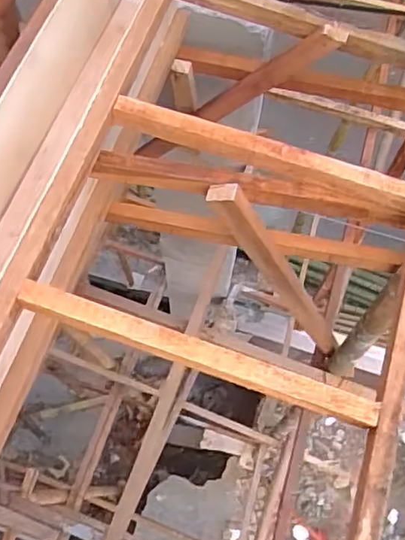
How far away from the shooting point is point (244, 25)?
1.388 meters

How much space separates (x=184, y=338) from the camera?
95.0 centimetres

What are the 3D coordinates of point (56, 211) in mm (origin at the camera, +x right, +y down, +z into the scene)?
(-263, -107, 1031)

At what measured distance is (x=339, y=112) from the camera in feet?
8.024

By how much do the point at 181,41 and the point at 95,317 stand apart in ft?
3.044

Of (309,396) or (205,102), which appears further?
(205,102)

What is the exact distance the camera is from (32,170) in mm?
1288

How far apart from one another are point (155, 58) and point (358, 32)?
539 millimetres

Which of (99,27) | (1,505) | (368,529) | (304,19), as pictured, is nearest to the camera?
(368,529)

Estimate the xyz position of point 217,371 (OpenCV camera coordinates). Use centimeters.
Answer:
(2.5, 16.5, 94.6)

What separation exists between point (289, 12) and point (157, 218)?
58.8 cm

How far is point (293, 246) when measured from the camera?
1.337m

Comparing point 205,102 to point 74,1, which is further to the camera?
point 205,102

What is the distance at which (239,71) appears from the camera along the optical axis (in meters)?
1.488

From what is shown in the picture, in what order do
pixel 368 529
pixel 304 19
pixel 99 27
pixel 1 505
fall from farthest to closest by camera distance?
pixel 1 505 > pixel 99 27 > pixel 304 19 > pixel 368 529

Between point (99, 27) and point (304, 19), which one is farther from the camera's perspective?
point (99, 27)

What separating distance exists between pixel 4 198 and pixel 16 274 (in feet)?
1.434

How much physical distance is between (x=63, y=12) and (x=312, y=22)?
0.601 metres

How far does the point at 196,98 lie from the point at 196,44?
0.480 feet

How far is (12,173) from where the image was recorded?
1383 mm

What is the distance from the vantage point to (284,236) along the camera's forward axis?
1.333 m

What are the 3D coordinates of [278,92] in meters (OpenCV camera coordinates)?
(0.331, -0.776, 2.403)

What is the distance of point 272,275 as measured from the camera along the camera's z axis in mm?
1395
